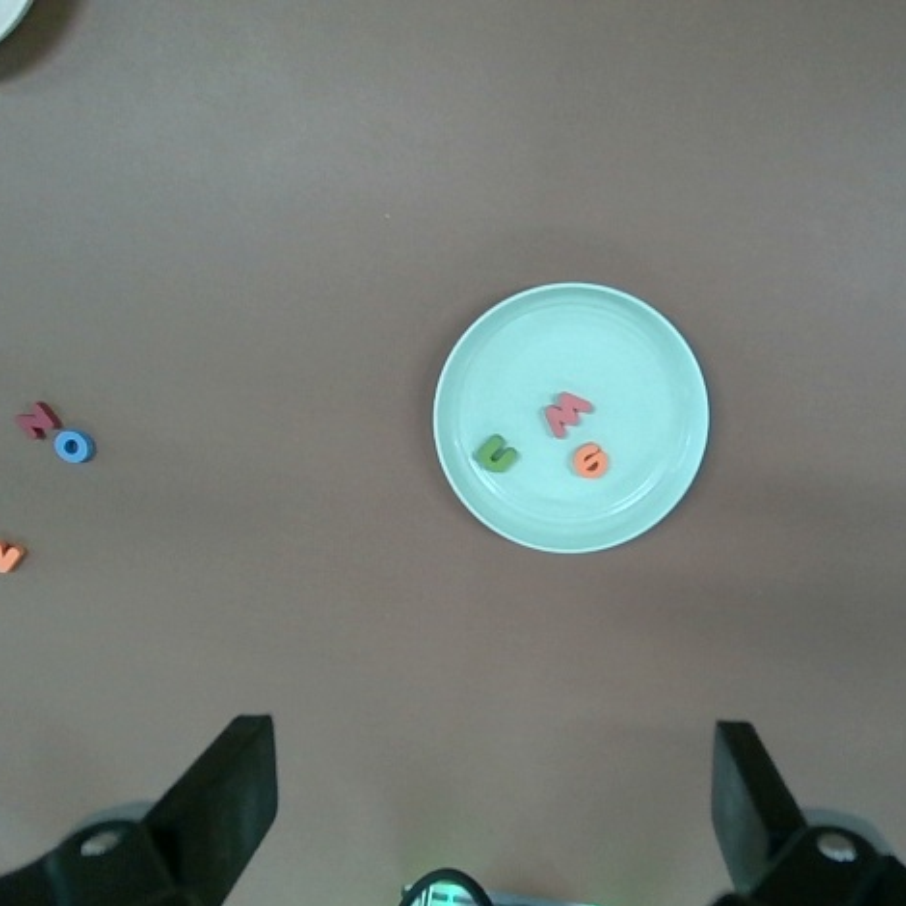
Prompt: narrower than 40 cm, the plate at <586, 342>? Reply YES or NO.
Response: YES

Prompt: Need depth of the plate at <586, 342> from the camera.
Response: 54 cm

